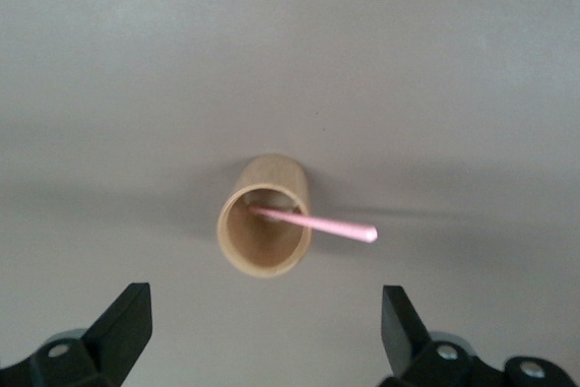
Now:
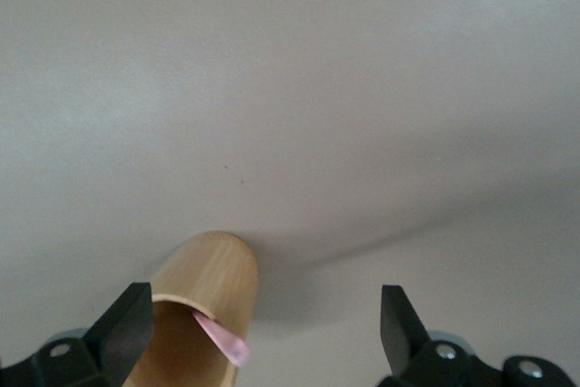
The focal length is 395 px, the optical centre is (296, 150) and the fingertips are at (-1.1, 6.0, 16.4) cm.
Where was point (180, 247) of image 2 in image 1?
[257, 158]
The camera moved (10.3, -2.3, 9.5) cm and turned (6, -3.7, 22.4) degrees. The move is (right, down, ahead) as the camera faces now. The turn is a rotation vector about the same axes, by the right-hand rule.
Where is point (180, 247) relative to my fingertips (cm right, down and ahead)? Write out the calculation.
Same point in image 1: (257, 158)
Lens distortion: small
Without the rotation = (257, 158) rotated by (-6, 3.7, -22.4) degrees = (296, 208)
Shift in x = 296 - 180 = 116 px
Pixels from centre = 296 - 296 = 0 px
Depth = (focal length * move right - pixels from centre * move ahead) / shift = (395 * 10.3 - 0 * 9.5) / 116 = (4068.5 - 0) / 116 = 4068.5 / 116 = 35.1 cm
Right of the camera = (x - centre x) * depth / focal length = (180 - 296) * 35.1 / 395 = -10.3 cm
Down from the camera = (y - centre y) * depth / focal length = (247 - 150) * 35.1 / 395 = 8.6 cm
Offset = (right, down, depth) - fingertips = (-10.3, 8.6, 35.1) - (-1.1, 6.0, 16.4) = (-9.2, 2.6, 18.7) cm
Would closing now pinch that exact spot? no
